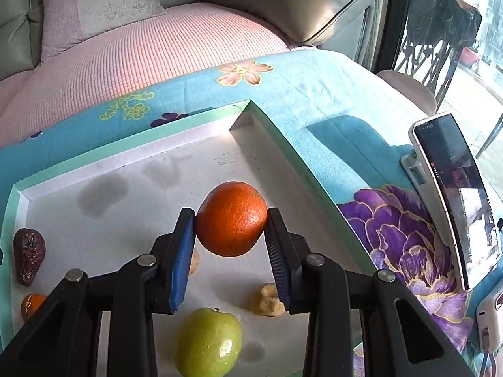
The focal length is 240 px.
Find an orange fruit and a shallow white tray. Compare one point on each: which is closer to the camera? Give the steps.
Orange fruit: at (231, 216), depth ≈ 10.5 cm
Shallow white tray: at (100, 208), depth ≈ 20.6 cm
Compare the depths: 10.5 < 20.6
Closer: orange fruit
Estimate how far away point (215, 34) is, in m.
0.448
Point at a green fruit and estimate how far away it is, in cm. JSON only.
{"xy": [209, 336], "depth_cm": 10.3}
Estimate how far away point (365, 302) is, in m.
0.061
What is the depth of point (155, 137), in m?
0.234
